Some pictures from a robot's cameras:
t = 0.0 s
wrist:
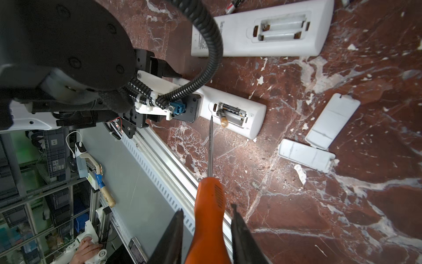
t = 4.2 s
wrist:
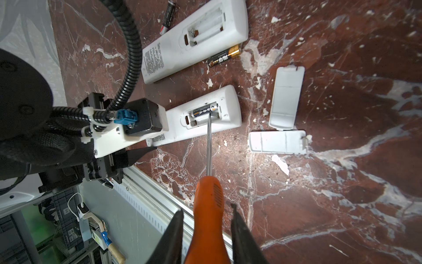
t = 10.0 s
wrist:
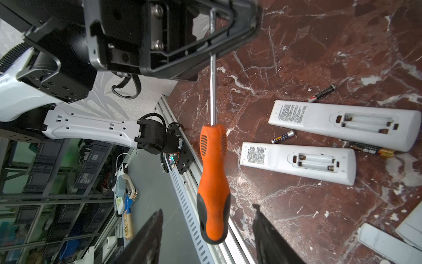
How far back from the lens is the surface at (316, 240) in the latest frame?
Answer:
The distance between the lens and the surface at (316, 240) in the latest frame is 8.9 in.
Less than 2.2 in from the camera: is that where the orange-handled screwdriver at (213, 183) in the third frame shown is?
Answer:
nope
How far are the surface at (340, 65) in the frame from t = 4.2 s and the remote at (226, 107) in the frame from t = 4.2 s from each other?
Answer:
The straight-line distance between the surface at (340, 65) in the frame from t = 4.2 s and the remote at (226, 107) in the frame from t = 4.2 s is 4.3 in.
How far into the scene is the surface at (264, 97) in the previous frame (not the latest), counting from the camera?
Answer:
The surface at (264, 97) in the previous frame (not the latest) is at a depth of 6.8 in.
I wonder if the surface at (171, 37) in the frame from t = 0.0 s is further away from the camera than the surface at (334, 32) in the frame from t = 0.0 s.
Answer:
yep
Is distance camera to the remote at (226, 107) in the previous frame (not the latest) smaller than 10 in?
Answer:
yep
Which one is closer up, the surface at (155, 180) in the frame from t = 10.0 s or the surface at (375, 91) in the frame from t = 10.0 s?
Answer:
Of the surface at (155, 180) in the frame from t = 10.0 s and the surface at (375, 91) in the frame from t = 10.0 s, the shallower in depth is the surface at (375, 91) in the frame from t = 10.0 s.
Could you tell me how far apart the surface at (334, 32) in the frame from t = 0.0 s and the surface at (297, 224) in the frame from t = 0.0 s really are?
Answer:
A string stretched from the surface at (334, 32) in the frame from t = 0.0 s to the surface at (297, 224) in the frame from t = 0.0 s would measure 9.2 in.
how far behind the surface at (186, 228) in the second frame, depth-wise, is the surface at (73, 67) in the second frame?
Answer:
The range offset of the surface at (73, 67) in the second frame beyond the surface at (186, 228) in the second frame is 5.3 in.
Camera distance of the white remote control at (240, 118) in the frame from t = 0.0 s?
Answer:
Measured from the camera, the white remote control at (240, 118) in the frame from t = 0.0 s is 8.6 in away.
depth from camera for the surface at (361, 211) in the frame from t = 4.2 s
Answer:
Seen from the camera, the surface at (361, 211) in the frame from t = 4.2 s lies at a depth of 5.8 in.
